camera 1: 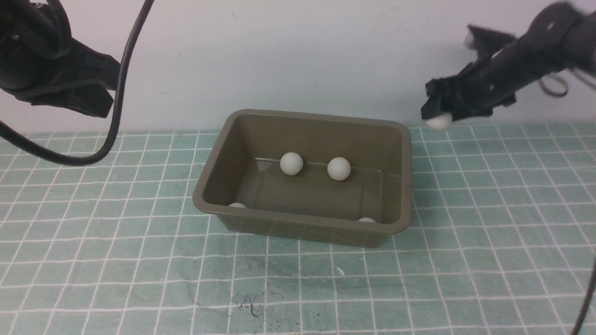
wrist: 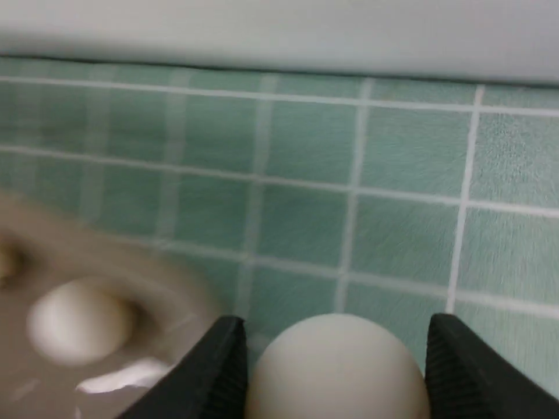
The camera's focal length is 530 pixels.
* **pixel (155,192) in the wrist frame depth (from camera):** 30.1 centimeters.
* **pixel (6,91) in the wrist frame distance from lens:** 35.4 centimeters.
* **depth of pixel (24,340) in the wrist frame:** 33.5 centimeters.
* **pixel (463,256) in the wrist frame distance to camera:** 21.8 centimeters.
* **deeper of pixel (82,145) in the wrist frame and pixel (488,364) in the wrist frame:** Pixel (82,145) in the wrist frame.
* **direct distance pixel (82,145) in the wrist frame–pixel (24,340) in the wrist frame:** 12.5 centimeters.
